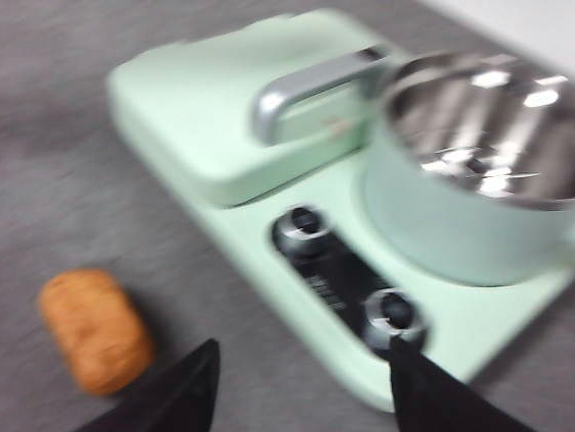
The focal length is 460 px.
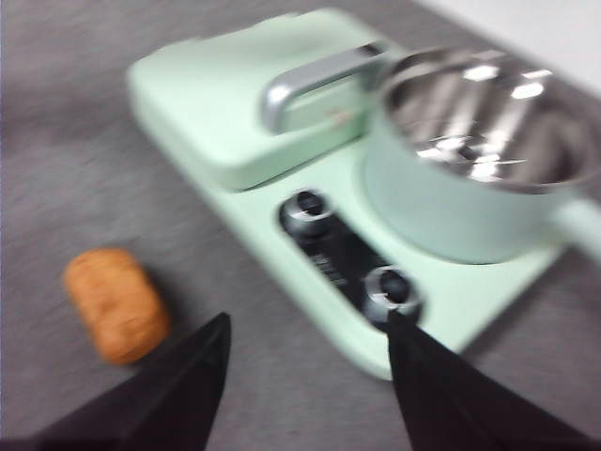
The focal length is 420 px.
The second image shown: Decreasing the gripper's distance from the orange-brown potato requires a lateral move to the left.
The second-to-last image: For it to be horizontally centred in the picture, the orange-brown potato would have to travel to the right.
